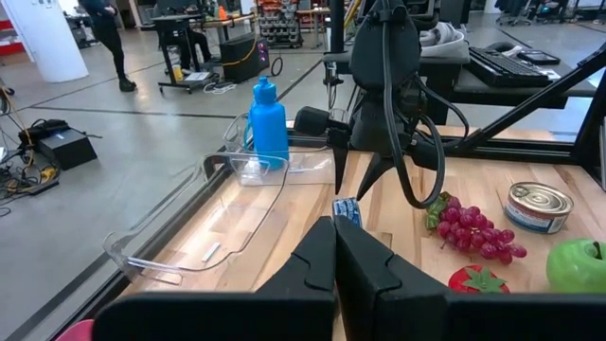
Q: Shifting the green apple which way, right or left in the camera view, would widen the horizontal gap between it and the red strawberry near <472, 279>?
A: Right
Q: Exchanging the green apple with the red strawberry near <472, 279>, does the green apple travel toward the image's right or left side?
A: Left
